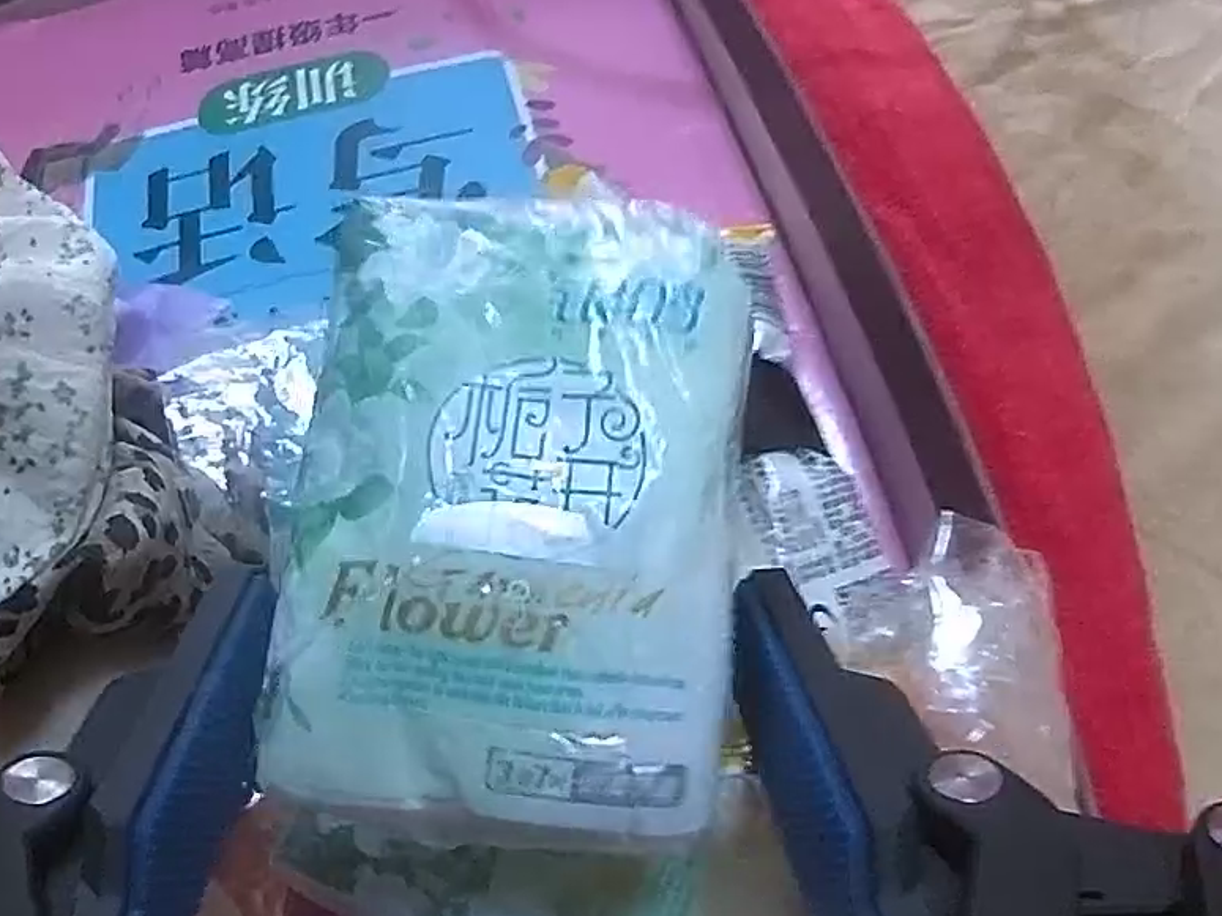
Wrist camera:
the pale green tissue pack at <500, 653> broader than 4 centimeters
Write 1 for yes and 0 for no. 1
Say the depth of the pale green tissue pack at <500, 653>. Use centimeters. Around 10.4 centimeters.
